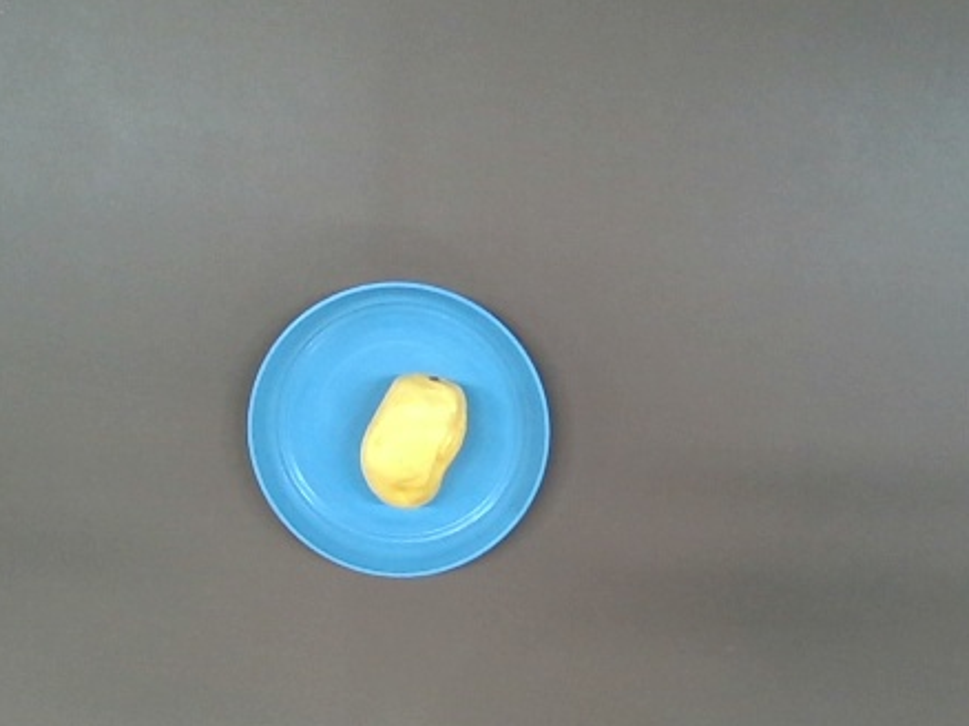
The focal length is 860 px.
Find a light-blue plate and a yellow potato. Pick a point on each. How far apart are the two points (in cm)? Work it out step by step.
Light-blue plate: pixel (328, 370), depth ≈ 57.2 cm
Yellow potato: pixel (417, 430), depth ≈ 53.9 cm
Gap across the image ≈ 7.4 cm
Depth gap = 57.2 − 53.9 = 3.3 cm
Total distance = √(gap across the image² + depth gap²) = √(7.4² + 3.3²) = 8.1 cm
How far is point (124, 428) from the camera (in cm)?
58.9
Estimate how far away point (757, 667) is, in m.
0.62
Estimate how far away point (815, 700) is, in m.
0.62
